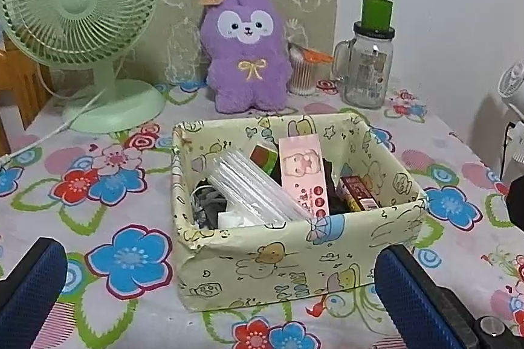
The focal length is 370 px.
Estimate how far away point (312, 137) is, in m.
0.351
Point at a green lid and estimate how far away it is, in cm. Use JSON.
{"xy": [376, 11], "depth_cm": 53.8}
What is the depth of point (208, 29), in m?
0.595
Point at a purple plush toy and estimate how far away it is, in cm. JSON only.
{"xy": [242, 33], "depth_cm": 57.5}
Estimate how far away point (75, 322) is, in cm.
27.0
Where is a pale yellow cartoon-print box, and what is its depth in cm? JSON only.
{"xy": [255, 265], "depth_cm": 25.1}
